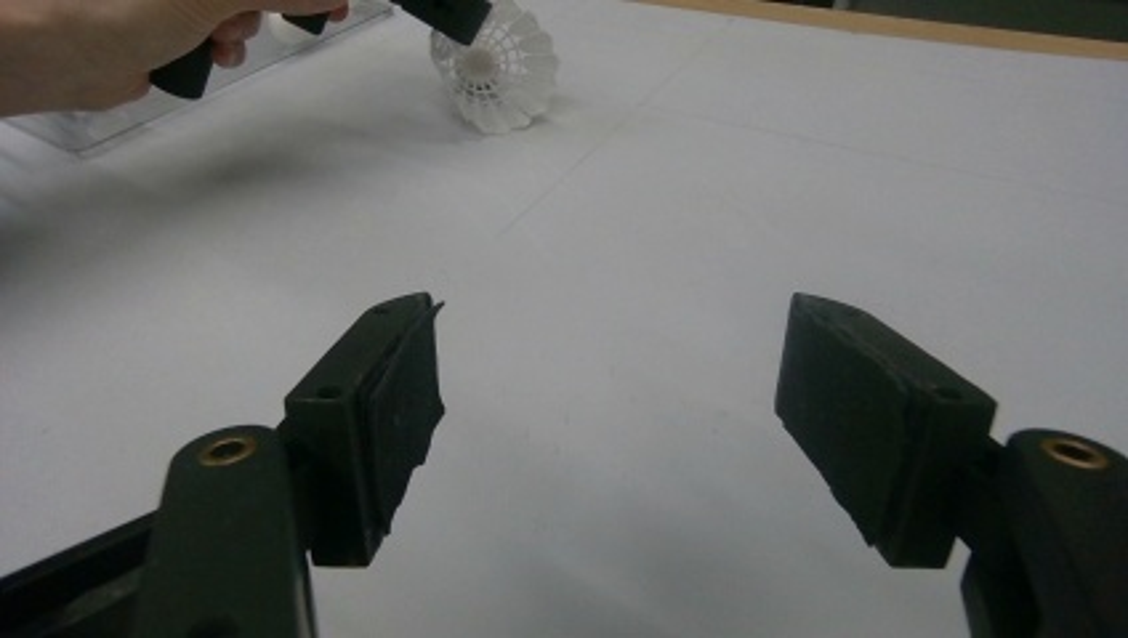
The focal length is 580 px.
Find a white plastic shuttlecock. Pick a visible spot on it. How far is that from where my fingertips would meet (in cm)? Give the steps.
Where the fingertips would meet: pixel (608, 352), depth ≈ 11.2 cm
White plastic shuttlecock: pixel (498, 73), depth ≈ 29.0 cm
Forward = object depth - fingertip depth = 29.0 - 11.2 = 17.8 cm
Right of the fingertips ≈ -4.1 cm
Down from the fingertips ≈ -13.0 cm
Straight-line distance = √(forward² + right² + down²) = √(17.8² + (-4.1)² + (-13.0)²) = 22.4 cm
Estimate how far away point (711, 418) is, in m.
0.17
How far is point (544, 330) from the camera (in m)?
0.20
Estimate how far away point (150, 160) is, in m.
0.30
